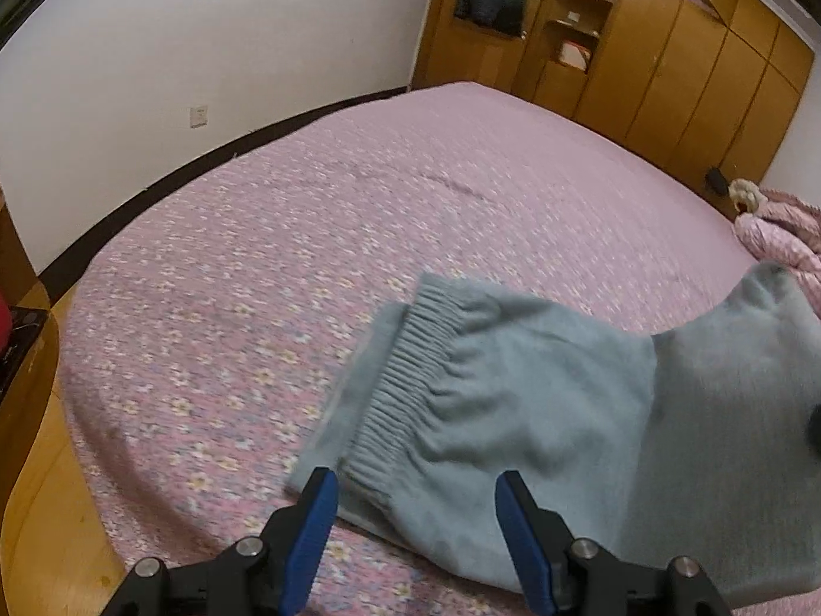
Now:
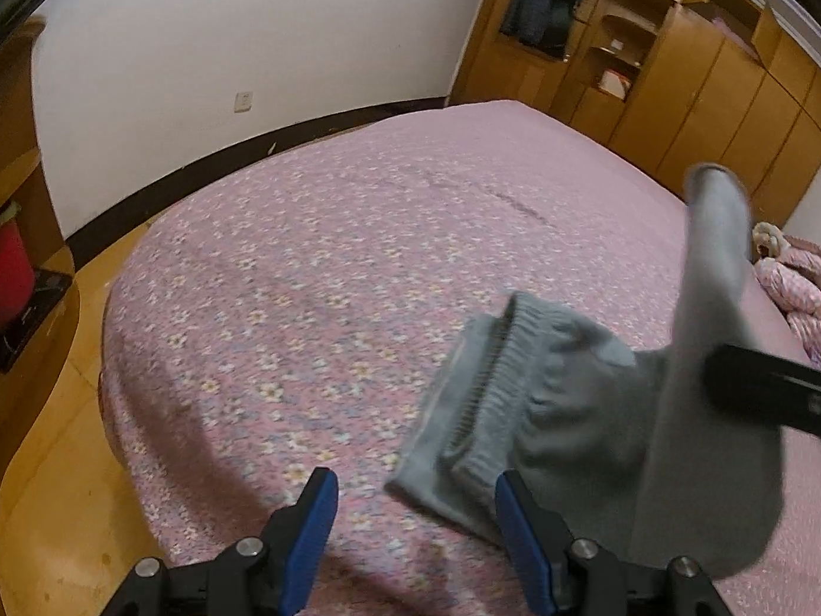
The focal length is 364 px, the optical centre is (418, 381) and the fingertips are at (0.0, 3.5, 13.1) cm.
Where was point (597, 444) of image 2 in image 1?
[516, 431]
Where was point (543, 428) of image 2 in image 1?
[448, 419]
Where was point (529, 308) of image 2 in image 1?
[430, 292]
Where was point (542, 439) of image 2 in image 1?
[448, 432]
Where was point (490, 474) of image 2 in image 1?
[372, 476]
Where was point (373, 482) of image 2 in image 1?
[271, 486]
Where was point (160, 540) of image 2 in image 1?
[118, 553]
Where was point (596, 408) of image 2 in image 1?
[512, 391]
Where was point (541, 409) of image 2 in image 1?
[442, 399]
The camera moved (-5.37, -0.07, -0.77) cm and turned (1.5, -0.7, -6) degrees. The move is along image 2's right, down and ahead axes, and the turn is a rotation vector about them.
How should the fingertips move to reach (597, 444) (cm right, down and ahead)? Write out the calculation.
Same point in image 1: (516, 431)
Lens distortion: too large to triangulate
Depth by eye ~ 20.1 cm
Right of the camera ~ 10.9 cm
Down from the camera ~ 3.8 cm
Offset = (right, down, depth) - fingertips = (10.9, 3.8, 20.1) - (0.0, 3.5, 13.1) = (10.9, 0.3, 7.0) cm
Between the fingers? no
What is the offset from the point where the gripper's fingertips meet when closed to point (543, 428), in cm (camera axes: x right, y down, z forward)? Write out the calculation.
Same point in image 1: (448, 419)
Lens distortion: small
With the camera's turn undone = (448, 419) rotated by (-1.5, 0.7, 6) degrees = (448, 432)
Parallax in x = 448 - 543 = -95 px
Pixels from centre = 448 - 418 = 30 px
Depth = (focal length * move right - pixels from centre * move ahead) / parallax = (364 * (-5.37) - 30 * (-0.77)) / (-95) = (-1954.68 - (-23.1)) / (-95) = -1931.58 / (-95) = 20.3 cm
Right of the camera ~ 7.3 cm
Down from the camera ~ 2.7 cm
Offset = (right, down, depth) - fingertips = (7.3, 2.7, 20.3) - (0.0, 3.5, 13.1) = (7.3, -0.8, 7.2) cm
Between the fingers? no
